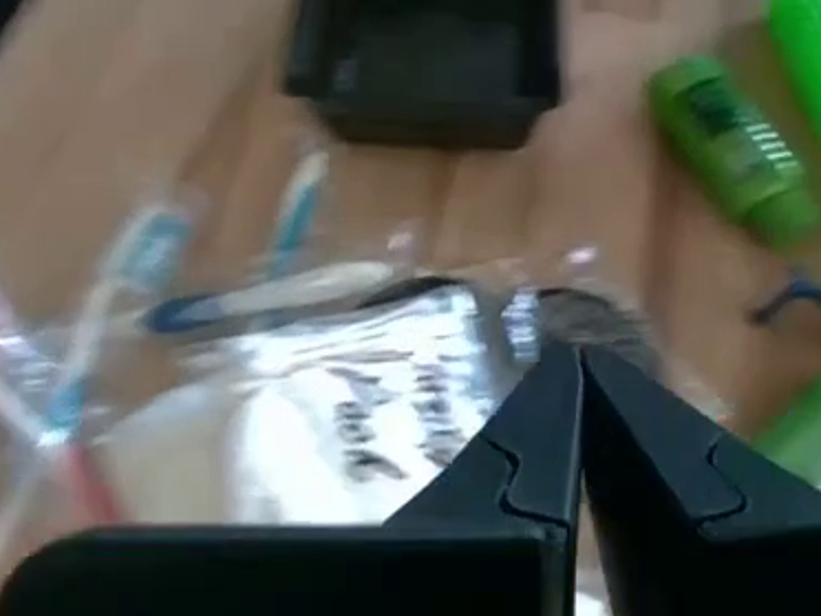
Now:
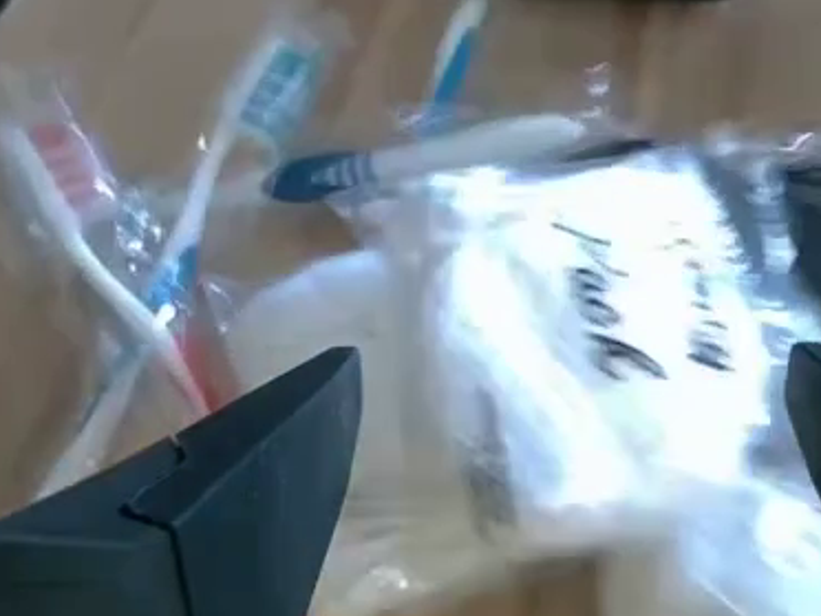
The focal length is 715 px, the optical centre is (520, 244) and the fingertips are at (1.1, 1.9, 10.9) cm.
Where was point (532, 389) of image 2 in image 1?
[299, 495]
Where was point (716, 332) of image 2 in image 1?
[447, 439]
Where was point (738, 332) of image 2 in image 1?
[466, 435]
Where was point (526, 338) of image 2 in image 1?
[299, 458]
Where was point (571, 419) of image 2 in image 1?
[324, 513]
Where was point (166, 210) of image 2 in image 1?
[64, 343]
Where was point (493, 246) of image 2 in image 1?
[283, 390]
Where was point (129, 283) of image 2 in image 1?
[27, 411]
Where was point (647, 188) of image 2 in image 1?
[414, 330]
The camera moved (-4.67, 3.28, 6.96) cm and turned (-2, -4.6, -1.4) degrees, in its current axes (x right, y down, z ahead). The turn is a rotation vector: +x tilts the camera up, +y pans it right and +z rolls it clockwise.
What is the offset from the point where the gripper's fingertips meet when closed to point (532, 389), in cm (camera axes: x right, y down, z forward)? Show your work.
Match in image 1: (299, 495)
Lens distortion: small
Corrected for the turn = (299, 495) rotated by (2, 4.6, 1.4) degrees = (357, 458)
Disparity in x = 357 - 532 = -175 px
Pixels from centre = 357 - 520 = -163 px
Depth = (focal length * move right - pixels from centre * move ahead) / disparity = (715 * (-4.67) - (-163) * 6.96) / (-175) = (-3339.05 - (-1134.48)) / (-175) = -2204.57 / (-175) = 12.6 cm
Right of the camera = (x - centre x) * depth / focal length = (532 - 520) * 12.6 / 715 = 0.2 cm
Down from the camera = (y - centre y) * depth / focal length = (389 - 244) * 12.6 / 715 = 2.6 cm
From the fingertips = (right, down, depth) - fingertips = (0.2, 2.6, 12.6) - (1.1, 1.9, 10.9) = (-0.9, 0.7, 1.7) cm
Between the fingers? maybe
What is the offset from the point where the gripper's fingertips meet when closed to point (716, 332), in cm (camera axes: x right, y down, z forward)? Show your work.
Match in image 1: (447, 439)
Lens distortion: small
Corrected for the turn = (447, 439) rotated by (2, 4.6, 1.4) degrees = (501, 410)
Disparity in x = 501 - 716 = -215 px
Pixels from centre = 501 - 520 = -19 px
Depth = (focal length * move right - pixels from centre * move ahead) / disparity = (715 * (-4.67) - (-19) * 6.96) / (-215) = (-3339.05 - (-132.24)) / (-215) = -3206.81 / (-215) = 14.9 cm
Right of the camera = (x - centre x) * depth / focal length = (716 - 520) * 14.9 / 715 = 4.1 cm
Down from the camera = (y - centre y) * depth / focal length = (332 - 244) * 14.9 / 715 = 1.8 cm
From the fingertips = (right, down, depth) - fingertips = (4.1, 1.8, 14.9) - (1.1, 1.9, 10.9) = (3.0, -0.1, 4.0) cm
Between the fingers? no
